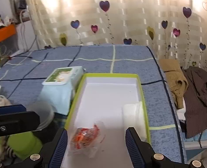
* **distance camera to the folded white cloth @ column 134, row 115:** 235 millimeters
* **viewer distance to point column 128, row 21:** 570 millimeters
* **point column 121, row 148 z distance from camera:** 204 millimeters
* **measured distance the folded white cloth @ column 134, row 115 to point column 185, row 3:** 641 millimeters
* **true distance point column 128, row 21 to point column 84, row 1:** 222 millimeters
